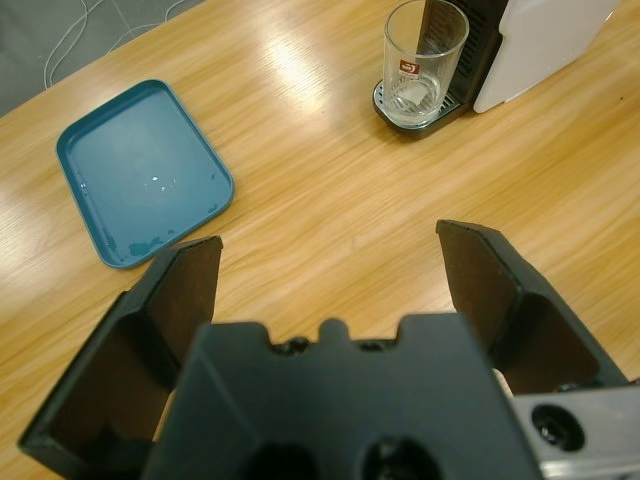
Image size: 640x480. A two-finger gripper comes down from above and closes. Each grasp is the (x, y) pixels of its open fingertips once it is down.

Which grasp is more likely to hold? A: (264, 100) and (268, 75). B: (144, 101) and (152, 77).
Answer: B

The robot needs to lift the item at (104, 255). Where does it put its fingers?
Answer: [[73, 210], [93, 198]]

